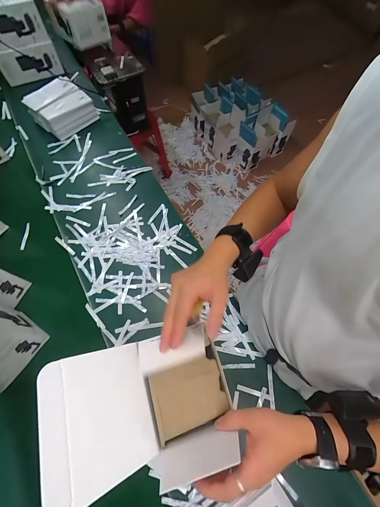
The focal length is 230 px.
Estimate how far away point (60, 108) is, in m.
0.807
